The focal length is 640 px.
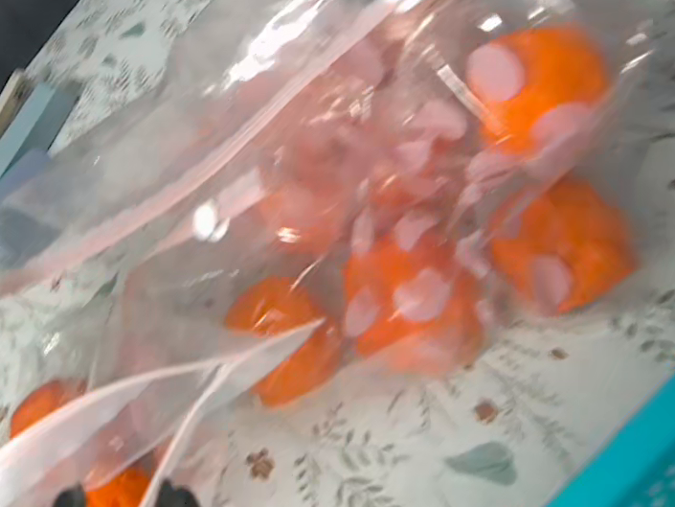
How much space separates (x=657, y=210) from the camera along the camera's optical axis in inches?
16.98

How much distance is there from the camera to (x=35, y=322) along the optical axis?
497 millimetres

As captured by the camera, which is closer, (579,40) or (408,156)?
(579,40)

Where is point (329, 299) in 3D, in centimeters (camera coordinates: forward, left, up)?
(39.2, 0.9, -2.3)

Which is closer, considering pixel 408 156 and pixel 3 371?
pixel 408 156

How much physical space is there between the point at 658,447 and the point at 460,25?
0.208 metres

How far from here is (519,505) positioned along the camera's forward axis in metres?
0.387

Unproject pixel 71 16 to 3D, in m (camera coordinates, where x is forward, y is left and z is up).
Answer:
(0.652, 0.292, 0.246)

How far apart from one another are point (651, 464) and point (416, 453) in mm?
137

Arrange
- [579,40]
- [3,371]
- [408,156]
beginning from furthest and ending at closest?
[3,371] > [408,156] > [579,40]

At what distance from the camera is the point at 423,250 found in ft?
1.213

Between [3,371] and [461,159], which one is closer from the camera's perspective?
[461,159]

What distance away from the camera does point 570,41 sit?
1.146 ft

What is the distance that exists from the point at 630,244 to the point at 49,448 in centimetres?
30.7

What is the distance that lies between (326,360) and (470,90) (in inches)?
6.52

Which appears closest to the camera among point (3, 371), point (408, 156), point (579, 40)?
point (579, 40)

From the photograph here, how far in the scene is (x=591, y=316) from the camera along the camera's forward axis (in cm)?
41.6

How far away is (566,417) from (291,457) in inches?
5.74

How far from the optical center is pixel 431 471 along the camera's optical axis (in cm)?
40.0

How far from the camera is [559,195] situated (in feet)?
1.240

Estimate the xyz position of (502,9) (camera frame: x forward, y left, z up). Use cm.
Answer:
(37.3, -8.2, 12.3)

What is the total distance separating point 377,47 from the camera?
389 millimetres
